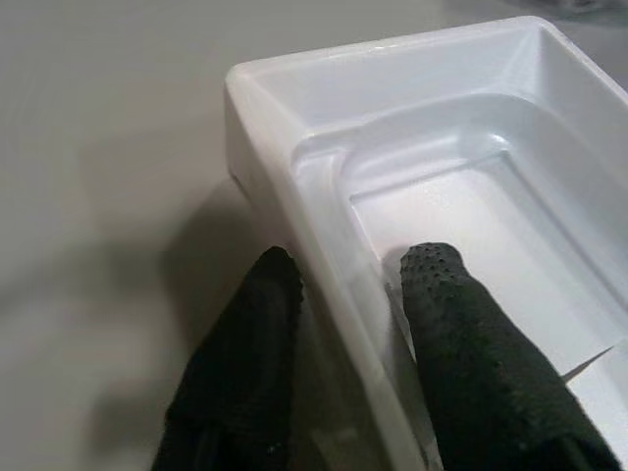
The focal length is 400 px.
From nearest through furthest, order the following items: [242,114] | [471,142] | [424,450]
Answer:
[424,450]
[242,114]
[471,142]

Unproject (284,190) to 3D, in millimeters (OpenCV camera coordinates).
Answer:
(-8, -10, 97)

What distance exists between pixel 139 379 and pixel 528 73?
15.6cm

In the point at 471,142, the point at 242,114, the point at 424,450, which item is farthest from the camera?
the point at 471,142

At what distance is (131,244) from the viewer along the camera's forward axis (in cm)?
12.3

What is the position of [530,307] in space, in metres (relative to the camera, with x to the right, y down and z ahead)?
(0.065, 0.022, 0.122)

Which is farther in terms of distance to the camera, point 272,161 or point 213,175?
point 213,175

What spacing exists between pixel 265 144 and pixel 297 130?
0.017m

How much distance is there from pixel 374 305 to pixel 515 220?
7.7cm

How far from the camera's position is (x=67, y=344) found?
4.16 inches

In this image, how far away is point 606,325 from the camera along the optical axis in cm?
12.1

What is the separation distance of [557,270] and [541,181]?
0.035 metres

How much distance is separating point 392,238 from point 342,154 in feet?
0.102

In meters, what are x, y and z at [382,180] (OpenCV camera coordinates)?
(0.022, -0.018, 0.135)

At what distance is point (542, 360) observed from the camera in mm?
61

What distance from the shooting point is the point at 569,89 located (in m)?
0.137

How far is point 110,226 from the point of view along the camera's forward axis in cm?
12.6

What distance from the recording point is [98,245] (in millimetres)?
122

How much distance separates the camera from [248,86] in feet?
0.362

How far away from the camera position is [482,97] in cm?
13.9

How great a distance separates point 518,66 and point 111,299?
15.0 centimetres

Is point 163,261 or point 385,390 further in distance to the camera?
point 163,261

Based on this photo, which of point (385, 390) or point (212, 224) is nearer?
point (385, 390)
